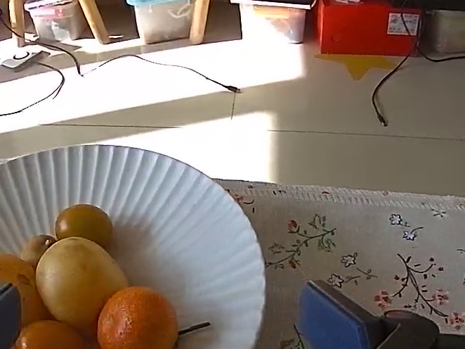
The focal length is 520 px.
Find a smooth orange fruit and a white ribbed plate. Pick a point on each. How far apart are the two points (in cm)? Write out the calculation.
Smooth orange fruit: at (138, 326), depth ≈ 21.3 cm
White ribbed plate: at (185, 240), depth ≈ 27.5 cm
Offset across the image ≈ 3.6 cm
Depth offset = 27.5 - 21.3 = 6.2 cm
Distance = sqrt(offset across the image^2 + depth offset^2) = sqrt(3.6^2 + 6.2^2) = 7.2 cm
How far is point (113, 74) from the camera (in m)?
1.10
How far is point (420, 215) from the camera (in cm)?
29.9
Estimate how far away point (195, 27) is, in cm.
112.8
